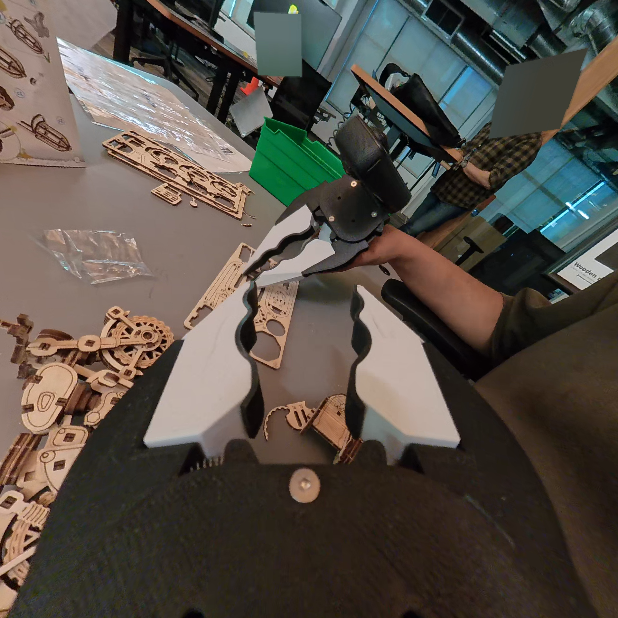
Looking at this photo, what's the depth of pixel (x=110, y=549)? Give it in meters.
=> 0.042 m
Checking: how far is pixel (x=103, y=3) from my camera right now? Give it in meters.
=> 1.696 m
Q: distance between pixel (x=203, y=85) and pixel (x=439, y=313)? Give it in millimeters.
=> 4705 mm
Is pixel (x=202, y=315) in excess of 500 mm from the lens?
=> Nope
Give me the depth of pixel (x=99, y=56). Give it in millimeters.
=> 486 mm
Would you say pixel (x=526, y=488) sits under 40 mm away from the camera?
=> Nope
